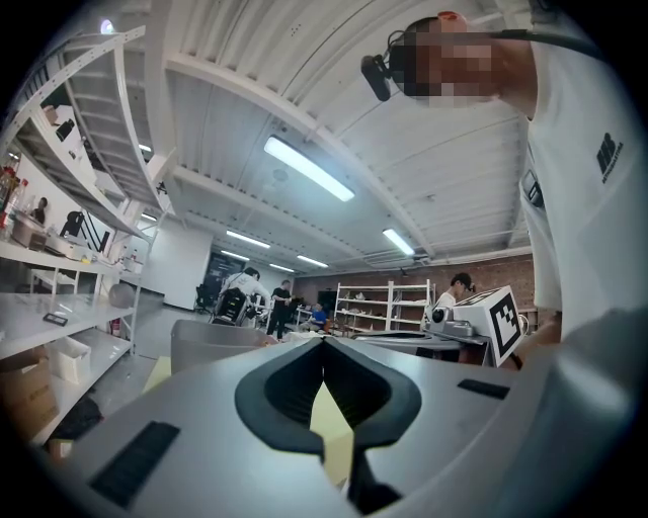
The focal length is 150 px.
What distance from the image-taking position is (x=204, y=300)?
487.2 cm

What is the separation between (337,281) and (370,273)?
4.651 feet

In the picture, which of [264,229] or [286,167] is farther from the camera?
[264,229]

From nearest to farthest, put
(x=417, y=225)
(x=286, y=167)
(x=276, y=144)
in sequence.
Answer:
(x=276, y=144) < (x=286, y=167) < (x=417, y=225)

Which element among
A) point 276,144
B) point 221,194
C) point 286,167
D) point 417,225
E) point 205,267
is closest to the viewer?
point 276,144

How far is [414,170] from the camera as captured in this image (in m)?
1.734

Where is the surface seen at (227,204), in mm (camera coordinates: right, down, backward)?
(-2315, -1375, -3240)

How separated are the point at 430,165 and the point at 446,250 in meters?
2.987

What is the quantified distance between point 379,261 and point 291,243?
2989 millimetres

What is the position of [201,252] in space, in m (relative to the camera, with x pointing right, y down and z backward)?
(-4.471, -0.335, -4.810)

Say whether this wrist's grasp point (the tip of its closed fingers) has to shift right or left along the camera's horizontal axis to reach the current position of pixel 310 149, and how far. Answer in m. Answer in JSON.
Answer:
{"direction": "left", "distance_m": 0.174}

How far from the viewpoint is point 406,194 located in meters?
2.203

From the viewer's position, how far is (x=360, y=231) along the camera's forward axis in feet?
12.054

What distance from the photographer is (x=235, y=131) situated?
148.2cm

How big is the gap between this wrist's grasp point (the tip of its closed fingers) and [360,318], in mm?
5144

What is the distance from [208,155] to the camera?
72.60 inches

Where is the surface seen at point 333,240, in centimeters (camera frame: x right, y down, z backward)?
(29.8, -59.3, -424.5)

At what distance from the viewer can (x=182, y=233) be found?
430.7 centimetres

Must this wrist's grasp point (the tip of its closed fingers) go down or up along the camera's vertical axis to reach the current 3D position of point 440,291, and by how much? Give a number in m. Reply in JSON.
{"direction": "down", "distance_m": 0.770}

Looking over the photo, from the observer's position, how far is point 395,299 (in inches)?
169.51

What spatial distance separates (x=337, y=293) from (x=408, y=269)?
8.557 feet

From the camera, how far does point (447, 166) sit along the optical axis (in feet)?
4.915

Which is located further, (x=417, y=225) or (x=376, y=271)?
(x=376, y=271)

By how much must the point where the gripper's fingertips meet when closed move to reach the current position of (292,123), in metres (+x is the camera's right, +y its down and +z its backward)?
(-0.320, -1.450, -1.118)

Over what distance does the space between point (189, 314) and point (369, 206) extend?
6.342 meters

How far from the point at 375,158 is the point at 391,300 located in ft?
11.559

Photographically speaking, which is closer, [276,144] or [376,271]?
[276,144]
